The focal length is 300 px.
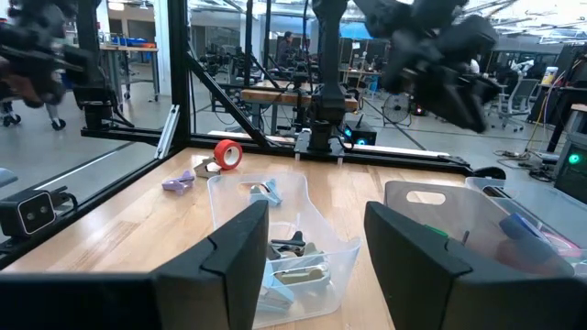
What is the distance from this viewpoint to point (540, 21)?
13.433 ft

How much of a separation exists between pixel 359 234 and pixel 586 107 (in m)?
3.812

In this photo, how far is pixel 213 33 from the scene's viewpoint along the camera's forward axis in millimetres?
3923

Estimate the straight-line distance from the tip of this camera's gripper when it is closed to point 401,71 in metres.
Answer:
0.334

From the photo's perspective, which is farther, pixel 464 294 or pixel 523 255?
pixel 523 255

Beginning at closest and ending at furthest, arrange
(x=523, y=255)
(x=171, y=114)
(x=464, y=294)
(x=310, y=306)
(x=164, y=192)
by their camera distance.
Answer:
(x=464, y=294) < (x=310, y=306) < (x=523, y=255) < (x=164, y=192) < (x=171, y=114)

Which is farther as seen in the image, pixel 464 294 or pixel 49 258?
pixel 49 258

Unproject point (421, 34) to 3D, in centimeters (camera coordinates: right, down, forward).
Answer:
(19.4, -19.6, 44.2)

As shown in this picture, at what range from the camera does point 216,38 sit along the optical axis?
155.13 inches

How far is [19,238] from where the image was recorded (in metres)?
0.366

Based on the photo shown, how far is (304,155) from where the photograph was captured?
2.458 ft

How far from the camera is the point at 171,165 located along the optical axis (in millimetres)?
660

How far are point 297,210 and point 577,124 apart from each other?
393.4 cm

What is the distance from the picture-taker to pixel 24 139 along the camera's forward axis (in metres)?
3.026

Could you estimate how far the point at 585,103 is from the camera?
127.77 inches

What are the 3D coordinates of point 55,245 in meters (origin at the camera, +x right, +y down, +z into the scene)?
(-0.298, 0.101, 0.372)

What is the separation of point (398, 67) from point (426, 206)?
208 millimetres

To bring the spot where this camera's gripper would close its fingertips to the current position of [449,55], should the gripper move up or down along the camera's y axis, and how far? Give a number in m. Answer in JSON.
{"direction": "up", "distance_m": 0.163}

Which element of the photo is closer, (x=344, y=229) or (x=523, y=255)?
(x=523, y=255)

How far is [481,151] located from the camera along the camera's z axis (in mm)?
3433

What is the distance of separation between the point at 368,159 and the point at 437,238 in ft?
2.307

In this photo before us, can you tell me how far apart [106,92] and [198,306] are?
0.915 meters

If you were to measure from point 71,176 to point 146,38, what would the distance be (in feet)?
8.727

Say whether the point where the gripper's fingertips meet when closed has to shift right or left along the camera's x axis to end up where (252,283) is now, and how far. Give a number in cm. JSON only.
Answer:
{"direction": "left", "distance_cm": 2.1}

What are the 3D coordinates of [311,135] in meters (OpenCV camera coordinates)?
(0.050, -0.077, 0.763)

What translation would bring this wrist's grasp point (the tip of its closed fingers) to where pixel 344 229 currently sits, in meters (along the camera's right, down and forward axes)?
(0.071, 0.081, 0.352)

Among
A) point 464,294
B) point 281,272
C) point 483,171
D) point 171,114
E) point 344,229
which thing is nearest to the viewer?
point 464,294
